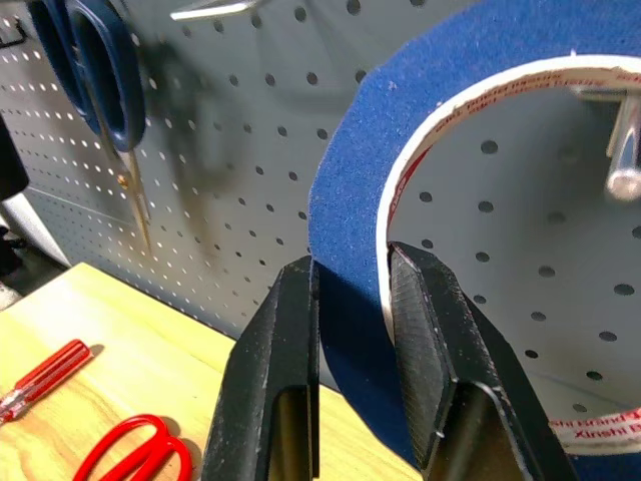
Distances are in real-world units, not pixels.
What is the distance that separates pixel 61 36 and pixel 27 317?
0.395 m

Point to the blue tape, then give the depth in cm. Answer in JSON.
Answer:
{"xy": [351, 190], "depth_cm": 9.5}

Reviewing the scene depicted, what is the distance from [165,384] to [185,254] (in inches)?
4.57

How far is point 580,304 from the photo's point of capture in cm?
16.6

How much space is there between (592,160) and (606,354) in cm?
9.5

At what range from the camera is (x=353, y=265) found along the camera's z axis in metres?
0.094

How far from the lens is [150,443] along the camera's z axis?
0.293 metres

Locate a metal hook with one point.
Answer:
(623,150)

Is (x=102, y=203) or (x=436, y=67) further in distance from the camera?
(x=102, y=203)

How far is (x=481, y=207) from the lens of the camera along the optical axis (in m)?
0.168

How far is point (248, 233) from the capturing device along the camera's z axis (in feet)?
0.901

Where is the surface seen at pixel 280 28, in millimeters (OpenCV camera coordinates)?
(-16, -92, 171)

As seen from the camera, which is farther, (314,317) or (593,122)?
(593,122)

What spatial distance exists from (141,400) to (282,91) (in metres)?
0.289

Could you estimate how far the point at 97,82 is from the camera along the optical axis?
204mm

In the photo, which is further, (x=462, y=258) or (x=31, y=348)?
(x=31, y=348)

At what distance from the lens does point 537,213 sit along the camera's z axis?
0.513 ft

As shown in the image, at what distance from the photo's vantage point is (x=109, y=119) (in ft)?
0.710

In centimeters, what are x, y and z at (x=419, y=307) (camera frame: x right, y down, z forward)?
(1.9, 1.3, 7.3)
